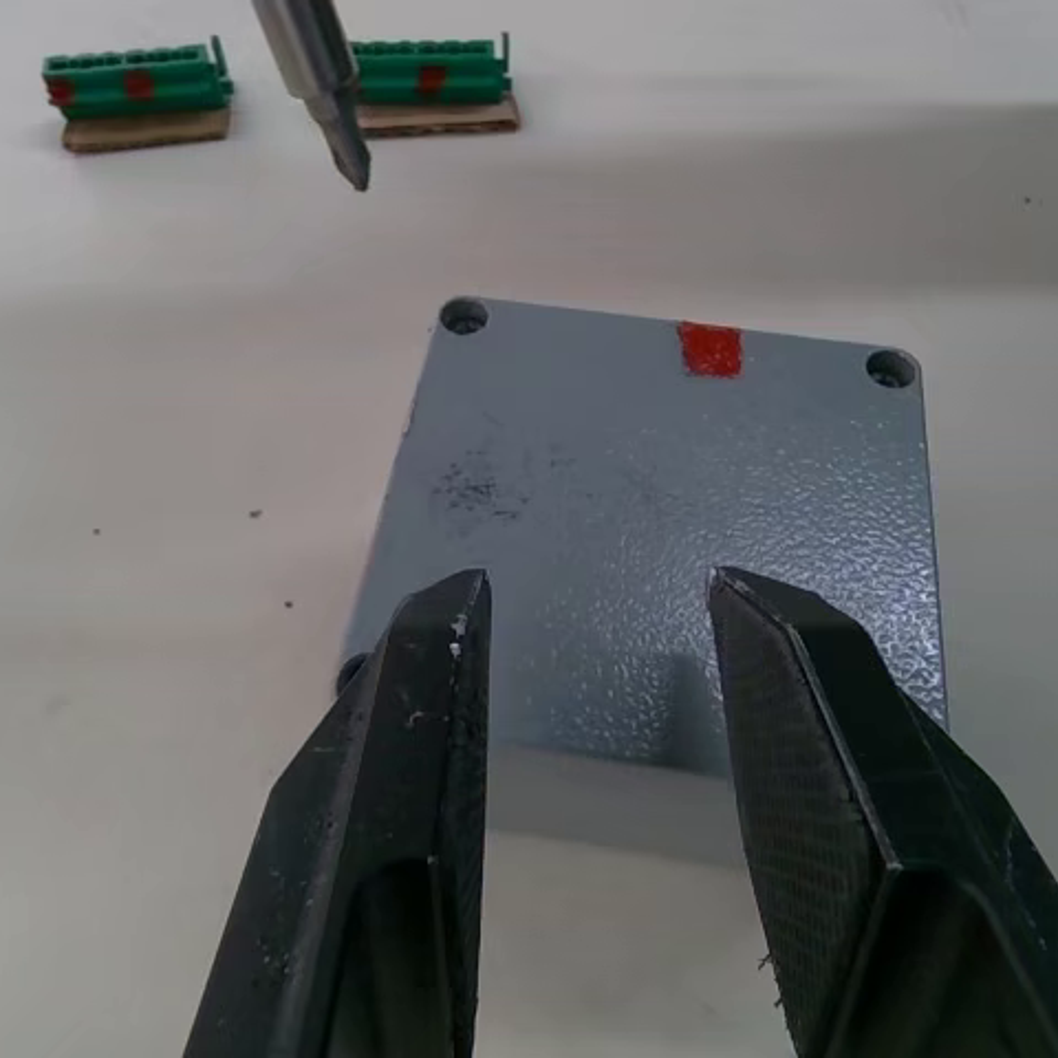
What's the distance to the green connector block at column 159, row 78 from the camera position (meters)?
0.22 meters

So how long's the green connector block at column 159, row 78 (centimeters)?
4 centimeters

